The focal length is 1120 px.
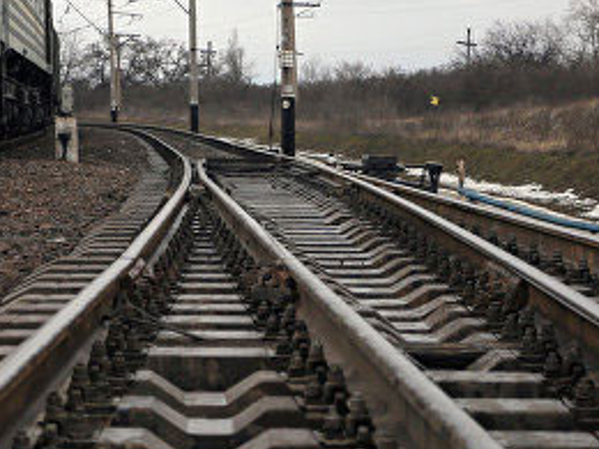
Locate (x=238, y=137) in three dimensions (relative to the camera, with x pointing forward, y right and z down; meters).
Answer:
(44.47, -2.43, -3.47)

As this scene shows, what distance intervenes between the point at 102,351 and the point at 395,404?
111 cm

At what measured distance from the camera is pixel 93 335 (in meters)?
4.06

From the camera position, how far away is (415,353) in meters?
4.15

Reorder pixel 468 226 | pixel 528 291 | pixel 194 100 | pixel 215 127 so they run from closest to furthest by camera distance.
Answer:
pixel 528 291
pixel 468 226
pixel 194 100
pixel 215 127

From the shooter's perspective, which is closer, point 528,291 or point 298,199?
point 528,291

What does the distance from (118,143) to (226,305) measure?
21.7 meters

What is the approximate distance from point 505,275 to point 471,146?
24.6 meters

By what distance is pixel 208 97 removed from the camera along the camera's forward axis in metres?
74.6

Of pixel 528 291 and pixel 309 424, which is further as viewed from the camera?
pixel 528 291

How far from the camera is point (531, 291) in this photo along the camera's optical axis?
16.3 feet

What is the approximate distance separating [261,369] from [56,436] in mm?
1251

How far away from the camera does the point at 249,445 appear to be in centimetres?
288

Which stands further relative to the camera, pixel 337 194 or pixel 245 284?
pixel 337 194

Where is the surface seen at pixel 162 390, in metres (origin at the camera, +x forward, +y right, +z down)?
(3.45, -0.42, 0.52)

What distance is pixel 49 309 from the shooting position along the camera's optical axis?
4.62 meters

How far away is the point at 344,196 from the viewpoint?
1121 cm

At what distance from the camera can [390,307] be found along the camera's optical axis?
5.64 metres

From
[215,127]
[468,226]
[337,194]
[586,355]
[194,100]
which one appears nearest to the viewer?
[586,355]

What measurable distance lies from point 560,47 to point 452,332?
73.3 m

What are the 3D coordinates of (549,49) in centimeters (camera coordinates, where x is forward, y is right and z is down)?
(6989, 1466, -1045)

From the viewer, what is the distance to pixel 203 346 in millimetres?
4111

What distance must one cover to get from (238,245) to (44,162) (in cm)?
911
